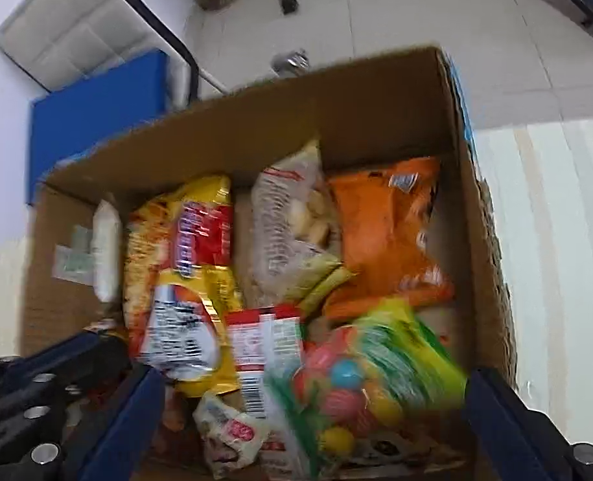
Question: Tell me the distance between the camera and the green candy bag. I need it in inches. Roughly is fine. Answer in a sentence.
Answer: The green candy bag sits about 8 in away.

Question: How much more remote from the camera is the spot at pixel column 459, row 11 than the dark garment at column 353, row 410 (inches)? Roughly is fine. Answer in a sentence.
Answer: This photo doesn't show any dark garment.

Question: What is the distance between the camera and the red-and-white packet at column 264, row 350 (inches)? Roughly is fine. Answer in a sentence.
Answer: It's 10 in away.

